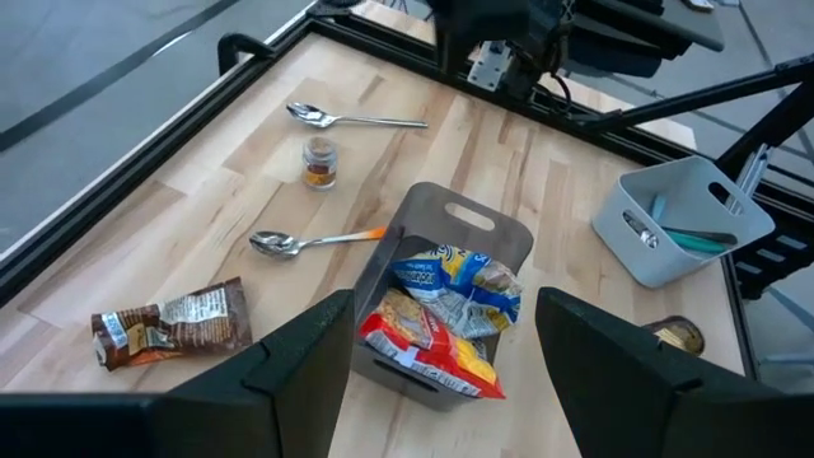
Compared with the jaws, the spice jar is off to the left.
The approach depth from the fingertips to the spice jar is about 373 mm.
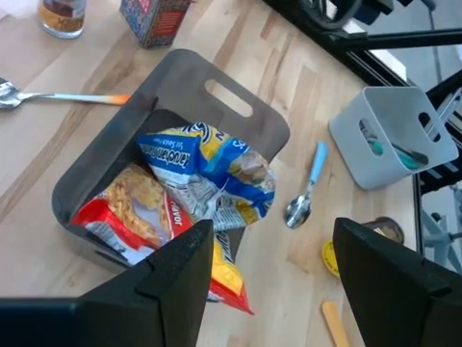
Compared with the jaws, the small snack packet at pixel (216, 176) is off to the left.
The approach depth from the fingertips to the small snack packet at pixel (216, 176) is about 115 mm.
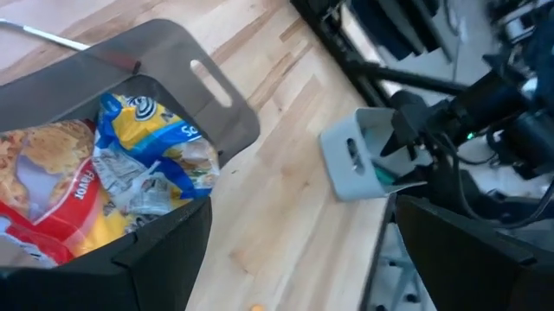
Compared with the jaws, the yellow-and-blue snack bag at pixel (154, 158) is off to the left.
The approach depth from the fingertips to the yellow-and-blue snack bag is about 83 mm.
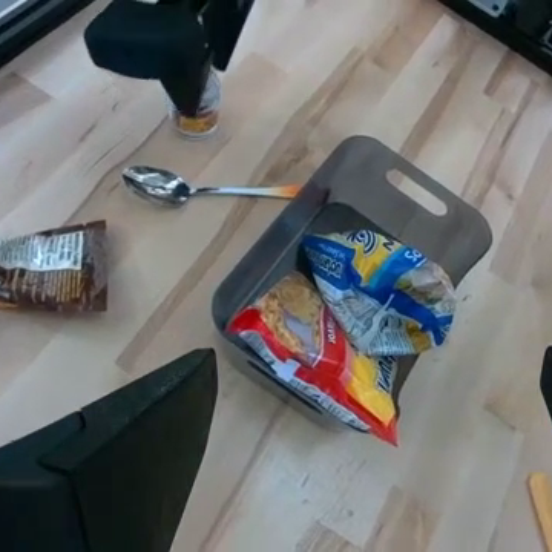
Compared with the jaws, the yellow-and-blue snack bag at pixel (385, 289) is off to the right.
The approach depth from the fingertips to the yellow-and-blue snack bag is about 199 mm.
